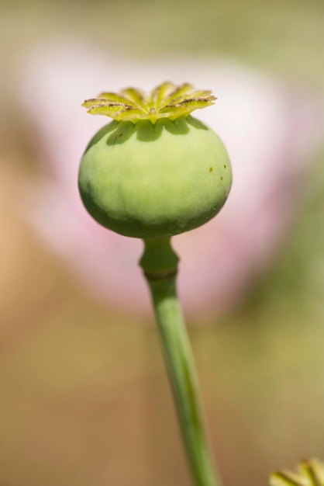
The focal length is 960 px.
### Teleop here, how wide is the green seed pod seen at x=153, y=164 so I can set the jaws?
Looks like 3.9 centimetres.

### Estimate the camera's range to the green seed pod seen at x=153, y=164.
Depth: 24.0 centimetres.

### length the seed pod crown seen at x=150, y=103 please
close to 3.6 centimetres

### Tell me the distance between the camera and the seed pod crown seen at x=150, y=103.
Roughly 26.4 centimetres.

